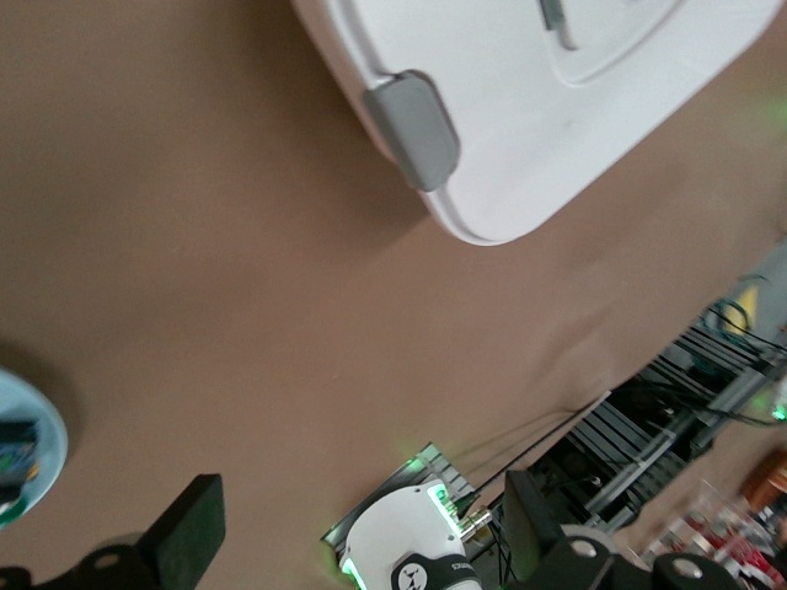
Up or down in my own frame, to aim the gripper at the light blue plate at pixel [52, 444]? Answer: Down.
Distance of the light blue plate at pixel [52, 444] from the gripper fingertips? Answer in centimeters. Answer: 34.9 centimeters.
